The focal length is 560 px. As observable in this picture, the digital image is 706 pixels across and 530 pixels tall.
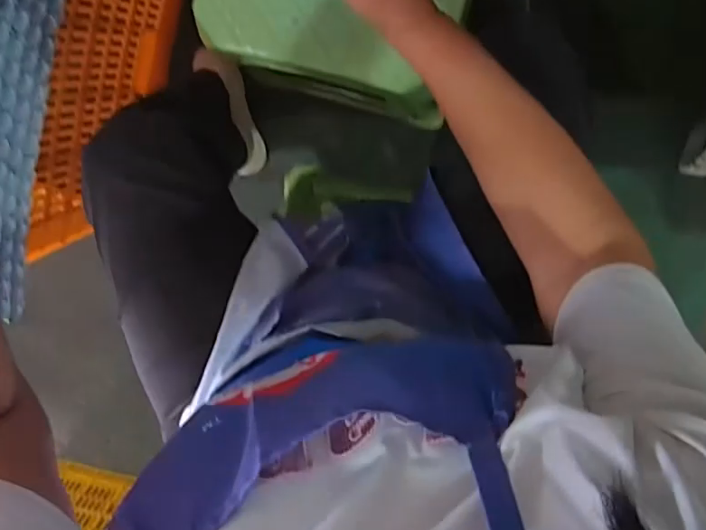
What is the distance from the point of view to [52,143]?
2.397 ft

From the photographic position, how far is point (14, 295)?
25.25 inches

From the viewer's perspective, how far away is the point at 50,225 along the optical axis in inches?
31.27

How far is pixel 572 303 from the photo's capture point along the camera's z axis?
35.1 cm

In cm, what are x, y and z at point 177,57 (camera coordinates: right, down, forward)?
(-32.2, -40.9, 98.8)

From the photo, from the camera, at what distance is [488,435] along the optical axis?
24.2 cm

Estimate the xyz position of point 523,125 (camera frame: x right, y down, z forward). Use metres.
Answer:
(0.125, -0.100, 0.380)

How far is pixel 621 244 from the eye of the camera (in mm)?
378

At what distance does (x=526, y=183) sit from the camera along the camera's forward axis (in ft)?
1.261

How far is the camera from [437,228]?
0.513 meters

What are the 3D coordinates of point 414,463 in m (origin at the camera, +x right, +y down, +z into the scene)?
(0.031, 0.091, 0.247)

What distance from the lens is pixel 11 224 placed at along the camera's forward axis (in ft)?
1.952
